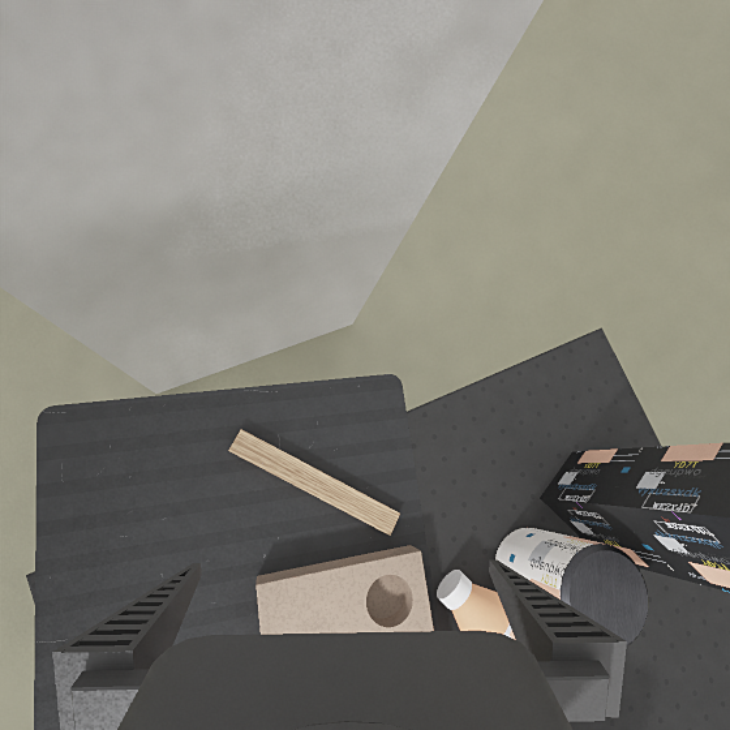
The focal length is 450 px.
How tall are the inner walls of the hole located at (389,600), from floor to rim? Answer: 2.4 cm
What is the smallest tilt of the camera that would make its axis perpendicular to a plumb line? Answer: 72 deg
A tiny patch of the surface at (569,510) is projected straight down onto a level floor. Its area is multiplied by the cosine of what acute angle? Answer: 90 deg
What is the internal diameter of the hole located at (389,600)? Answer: 4.0 cm
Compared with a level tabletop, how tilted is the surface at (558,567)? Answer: 89 deg
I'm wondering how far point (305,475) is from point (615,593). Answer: 25.8 cm
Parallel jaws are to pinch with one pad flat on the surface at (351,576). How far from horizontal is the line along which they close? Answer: 90 deg
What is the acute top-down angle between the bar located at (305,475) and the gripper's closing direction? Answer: 27 deg
